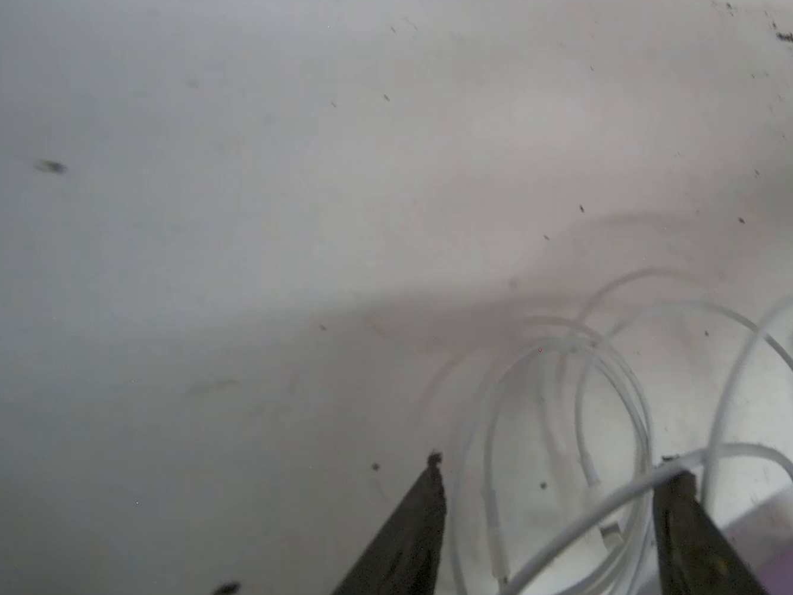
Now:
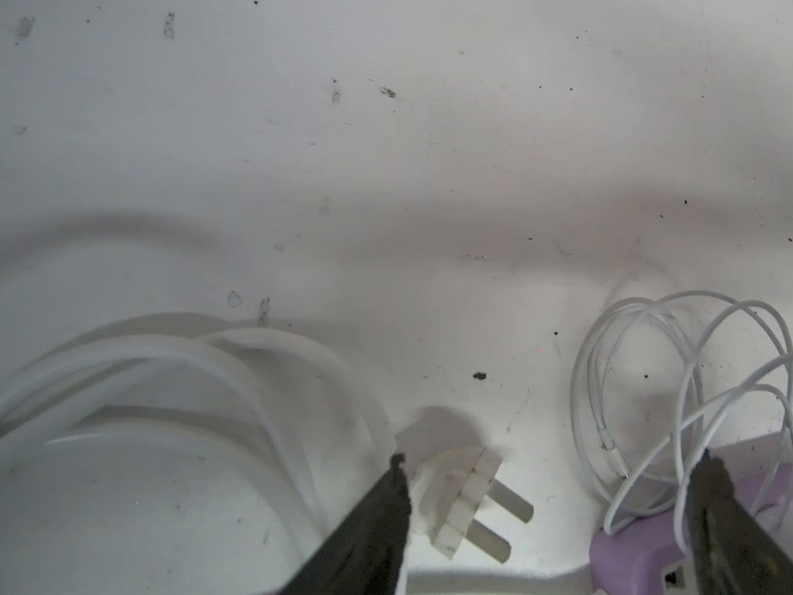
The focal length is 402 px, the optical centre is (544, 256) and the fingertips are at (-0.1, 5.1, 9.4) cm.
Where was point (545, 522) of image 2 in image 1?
out of view
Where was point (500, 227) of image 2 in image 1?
[269, 323]
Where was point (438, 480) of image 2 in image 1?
out of view
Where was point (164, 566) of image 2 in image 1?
out of view
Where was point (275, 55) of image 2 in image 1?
out of view
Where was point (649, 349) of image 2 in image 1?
[542, 441]
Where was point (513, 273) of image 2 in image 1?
[293, 389]
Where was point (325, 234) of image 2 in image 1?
out of view
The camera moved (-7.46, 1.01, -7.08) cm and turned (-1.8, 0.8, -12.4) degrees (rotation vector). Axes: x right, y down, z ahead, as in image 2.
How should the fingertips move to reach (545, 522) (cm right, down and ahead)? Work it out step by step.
Match in image 1: out of view, so can't triangulate
Estimated depth ≈ 17.7 cm
Right of the camera ≈ 0.0 cm
Down from the camera ≈ 11.0 cm
Offset = (right, down, depth) − fingertips = (0.0, 11.0, 17.7) − (-0.1, 5.1, 9.4) = (0.1, 5.9, 8.3) cm
If I closed now, would that point be between the fingertips? no
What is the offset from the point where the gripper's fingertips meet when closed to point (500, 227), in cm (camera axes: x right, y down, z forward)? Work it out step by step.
Match in image 1: (269, 323)
Lens distortion: small
Without the rotation = (269, 323) rotated by (1.8, -0.8, 12.4) degrees = (255, 249)
Shift in x = 255 − 500 = -245 px
Pixels from centre = 255 − 544 = -289 px
Depth = (focal length × move right − pixels from centre × move ahead) / shift = (402 × (-7.46) − (-289) × (-7.08)) / (-245) = (-2998.92 − 2046.12) / (-245) = -5045.04 / (-245) = 20.6 cm
Right of the camera = (x − centre x) × depth / focal length = (500 − 544) × 20.6 / 402 = -2.3 cm
Down from the camera = (y − centre y) × depth / focal length = (227 − 256) × 20.6 / 402 = -1.5 cm
Offset = (right, down, depth) − fingertips = (-2.3, -1.5, 20.6) − (-0.1, 5.1, 9.4) = (-2.2, -6.6, 11.2) cm
If I closed now, would that point be between the fingertips? no
